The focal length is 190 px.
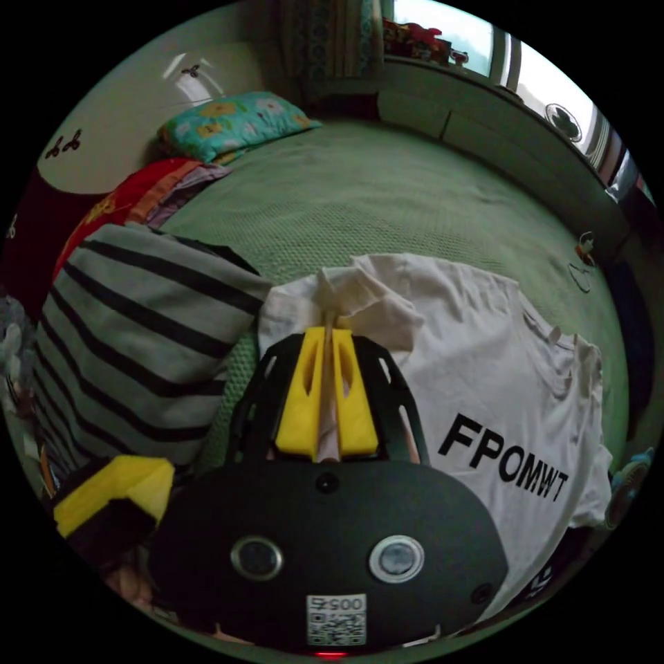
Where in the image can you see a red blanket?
(131, 200)

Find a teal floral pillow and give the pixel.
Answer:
(235,121)

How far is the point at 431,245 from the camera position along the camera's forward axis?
11.09 inches

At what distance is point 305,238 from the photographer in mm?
287

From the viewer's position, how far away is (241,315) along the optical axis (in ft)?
0.500

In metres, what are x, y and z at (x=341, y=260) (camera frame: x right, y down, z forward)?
(0.009, -0.109, 0.266)

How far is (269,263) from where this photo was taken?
0.876 ft

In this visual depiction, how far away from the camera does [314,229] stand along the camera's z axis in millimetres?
295

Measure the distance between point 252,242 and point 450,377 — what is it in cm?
35.5

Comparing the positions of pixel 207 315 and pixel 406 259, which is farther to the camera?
pixel 406 259

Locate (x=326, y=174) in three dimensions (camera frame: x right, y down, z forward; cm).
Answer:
(-2.1, -40.9, 39.1)

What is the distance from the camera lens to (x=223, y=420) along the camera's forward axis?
18.5 centimetres

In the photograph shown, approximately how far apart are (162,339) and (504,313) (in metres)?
0.423

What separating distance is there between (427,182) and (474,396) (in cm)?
54.9

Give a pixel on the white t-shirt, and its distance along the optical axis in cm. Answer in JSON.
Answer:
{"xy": [484, 346], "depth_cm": 21.3}

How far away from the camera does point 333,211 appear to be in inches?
12.42

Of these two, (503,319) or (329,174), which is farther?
(329,174)

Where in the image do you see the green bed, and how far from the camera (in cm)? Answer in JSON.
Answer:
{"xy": [387, 194], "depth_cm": 34.9}

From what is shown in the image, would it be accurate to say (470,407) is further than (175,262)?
Yes

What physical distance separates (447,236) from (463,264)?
0.071m

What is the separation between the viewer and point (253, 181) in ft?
1.302
